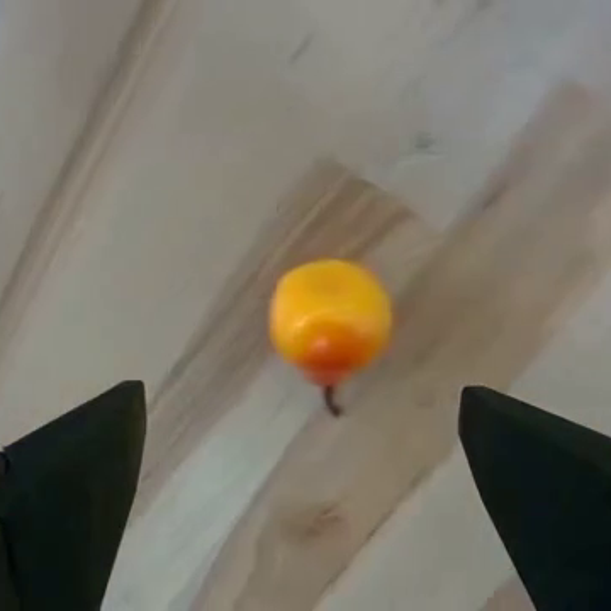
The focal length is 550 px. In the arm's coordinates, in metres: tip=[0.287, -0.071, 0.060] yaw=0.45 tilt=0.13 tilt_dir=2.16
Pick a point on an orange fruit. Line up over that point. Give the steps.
Orange fruit: at (331, 319)
Going straight down, the gripper lands at: (299, 372)
Gap right in the picture ≈ 0.007 m
Gap up in the picture ≈ 0.013 m
Picture right, in the arm's axes = (cos(yaw), sin(yaw)) = (cos(0.45), sin(0.45)) = (0.900, 0.435)
Picture up, in the arm's axes = (-sin(yaw), cos(yaw)) = (-0.435, 0.900)
Move = gap right × picture right + gap up × picture up = 0.007 × (0.900, 0.435) + 0.013 × (-0.435, 0.900) = (0.001, 0.015) m
Goal = tip + move = (0.287, -0.071) + (0.001, 0.015) = (0.288, -0.056) m
Length of the move = √(0.001² + 0.015²) = 0.015 m
Already lined up (within 0.02 m)? 0.015 < 0.02, so yes
